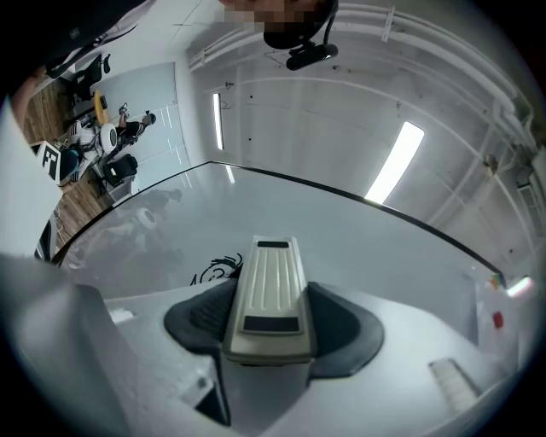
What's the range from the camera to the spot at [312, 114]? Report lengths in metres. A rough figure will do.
about 1.87 m

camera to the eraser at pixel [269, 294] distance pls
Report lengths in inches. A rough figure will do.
about 3 in

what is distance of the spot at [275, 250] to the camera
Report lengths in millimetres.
about 113 mm

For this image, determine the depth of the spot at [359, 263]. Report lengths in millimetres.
about 153 mm

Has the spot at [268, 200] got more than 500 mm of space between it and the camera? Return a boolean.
false

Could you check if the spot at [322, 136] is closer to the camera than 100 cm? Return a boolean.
false

